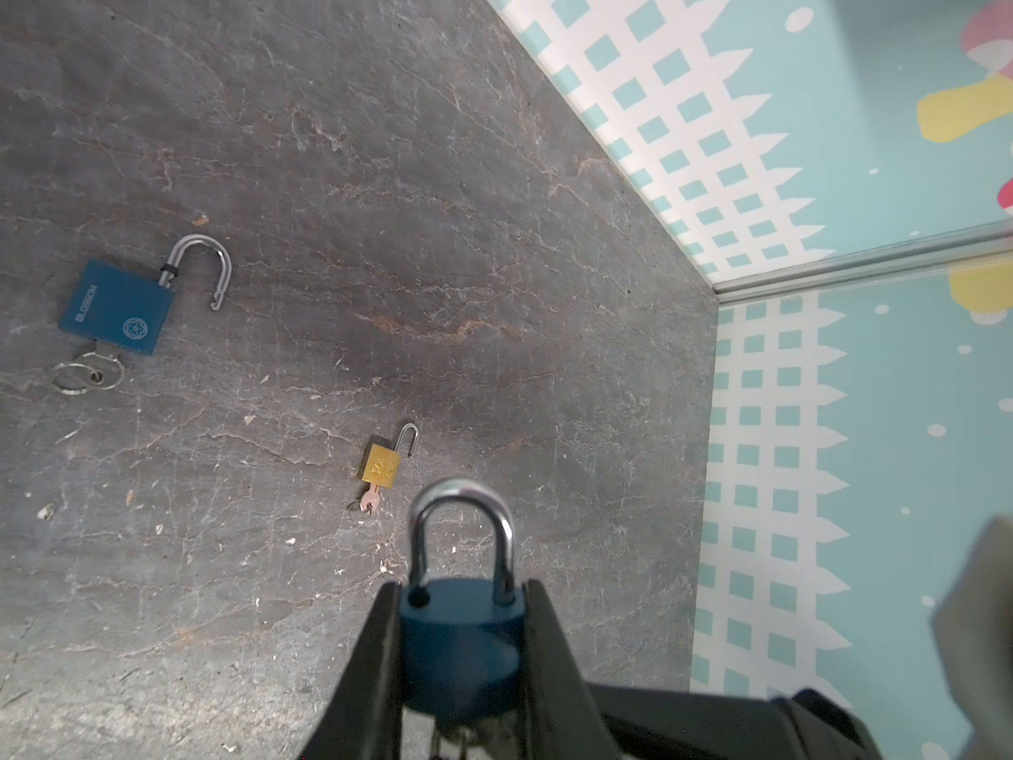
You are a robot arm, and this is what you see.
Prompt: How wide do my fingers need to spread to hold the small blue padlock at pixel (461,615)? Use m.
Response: 0.025 m

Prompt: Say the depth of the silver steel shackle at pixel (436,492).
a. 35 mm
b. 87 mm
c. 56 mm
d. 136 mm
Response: b. 87 mm

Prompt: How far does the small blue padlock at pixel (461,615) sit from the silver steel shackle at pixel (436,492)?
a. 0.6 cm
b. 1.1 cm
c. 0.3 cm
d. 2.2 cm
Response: d. 2.2 cm

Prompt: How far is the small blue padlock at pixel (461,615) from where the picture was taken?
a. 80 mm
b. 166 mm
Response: a. 80 mm

